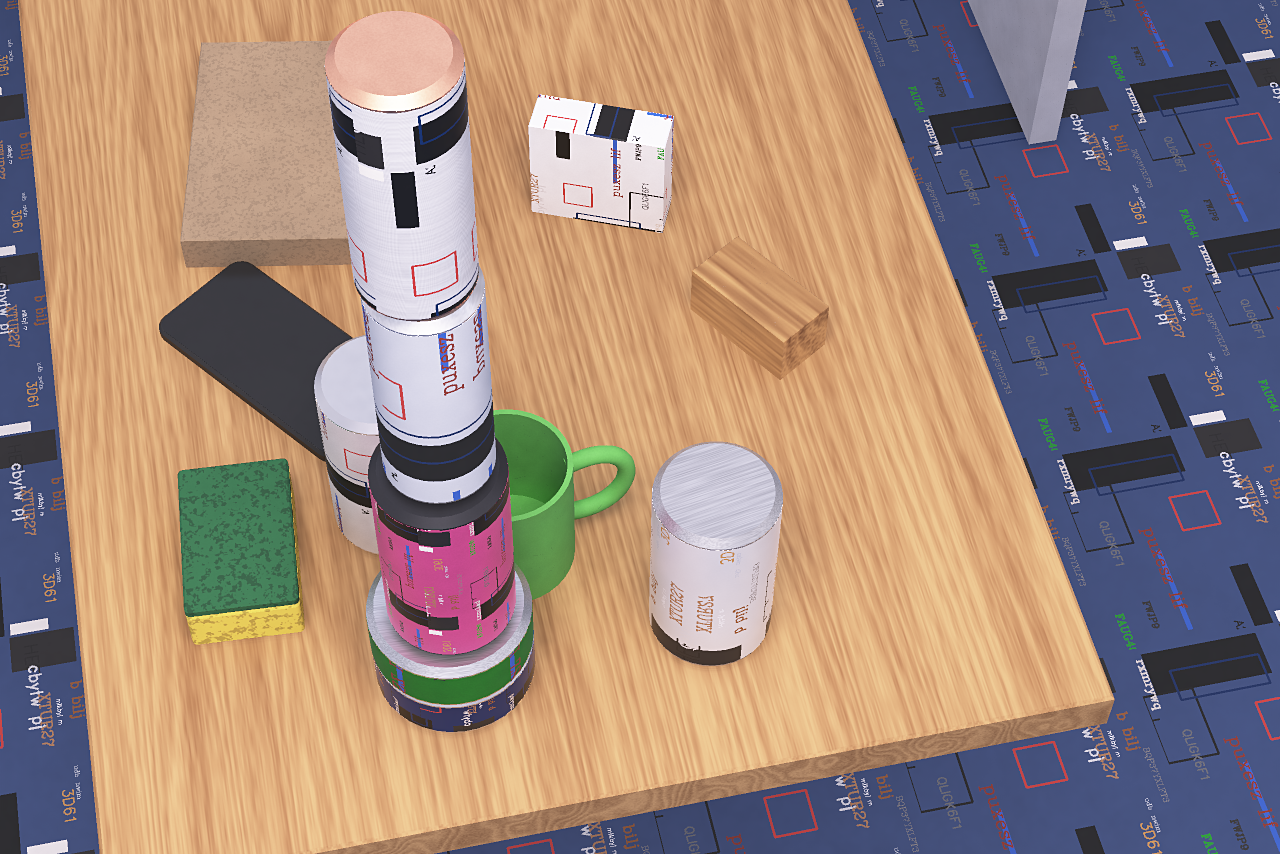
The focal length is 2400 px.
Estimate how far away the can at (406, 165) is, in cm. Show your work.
Physical size: about 5.2 cm
Edge pixels: (339, 171), (471, 160)
Size in the image = sqrt((471 - 339)^2 + (171 - 160)^2) = 132 px
Distance = focal length * physical size / size in the image = 2400 * 5.2 / 132 = 94.5 cm
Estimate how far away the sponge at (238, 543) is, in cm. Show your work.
Physical size: about 9.8 cm
Edge pixels: (232, 464), (246, 638)
Size in the image = sqrt((246 - 232)^2 + (638 - 464)^2) = 175 px
Distance = focal length * physical size / size in the image = 2400 * 9.8 / 175 = 134.4 cm
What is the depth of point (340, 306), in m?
1.425
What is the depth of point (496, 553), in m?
1.148
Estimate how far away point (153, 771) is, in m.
1.243
